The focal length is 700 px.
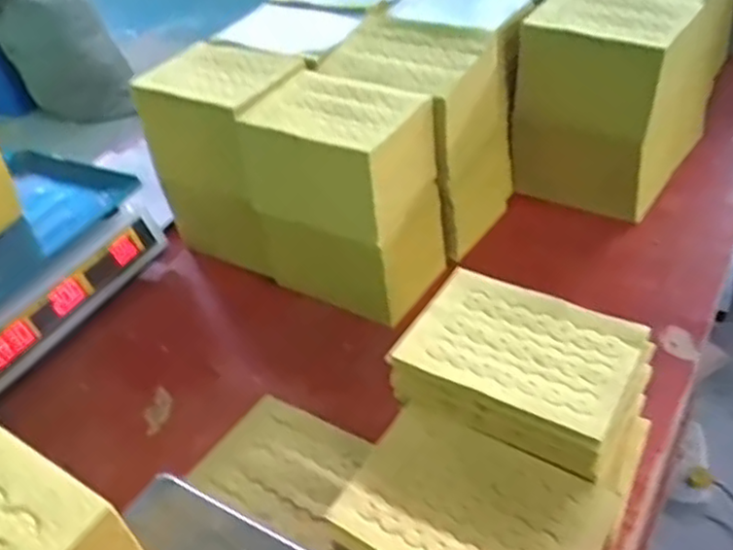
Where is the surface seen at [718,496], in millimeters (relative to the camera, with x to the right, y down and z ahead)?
(753, 473, 1492)

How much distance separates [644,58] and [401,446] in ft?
1.531

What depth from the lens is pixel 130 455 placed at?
65.6 centimetres

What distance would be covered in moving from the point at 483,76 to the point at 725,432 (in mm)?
1253

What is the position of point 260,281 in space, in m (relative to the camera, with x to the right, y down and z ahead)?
(-0.125, 0.007, 0.820)

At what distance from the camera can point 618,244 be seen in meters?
0.791

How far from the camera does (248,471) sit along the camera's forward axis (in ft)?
2.027

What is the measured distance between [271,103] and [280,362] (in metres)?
0.262

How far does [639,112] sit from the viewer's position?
74.1cm

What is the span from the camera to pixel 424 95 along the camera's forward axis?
67.2 centimetres

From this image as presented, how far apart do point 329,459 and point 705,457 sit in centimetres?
122.8

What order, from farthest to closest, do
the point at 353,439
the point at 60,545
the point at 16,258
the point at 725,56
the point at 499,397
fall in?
1. the point at 725,56
2. the point at 16,258
3. the point at 353,439
4. the point at 499,397
5. the point at 60,545

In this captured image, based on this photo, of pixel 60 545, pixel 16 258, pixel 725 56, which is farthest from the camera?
pixel 725 56

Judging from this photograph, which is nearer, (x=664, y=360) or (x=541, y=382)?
(x=541, y=382)

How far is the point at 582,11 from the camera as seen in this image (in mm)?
753

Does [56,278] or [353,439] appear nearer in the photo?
[353,439]

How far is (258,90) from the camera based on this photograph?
696 millimetres

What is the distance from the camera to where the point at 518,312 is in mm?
545

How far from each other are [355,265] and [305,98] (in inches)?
6.78

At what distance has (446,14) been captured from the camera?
1.033 m

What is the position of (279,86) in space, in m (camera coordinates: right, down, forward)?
(-0.087, -0.188, 0.699)

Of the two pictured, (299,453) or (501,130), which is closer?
(299,453)

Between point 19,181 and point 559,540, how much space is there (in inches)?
29.85
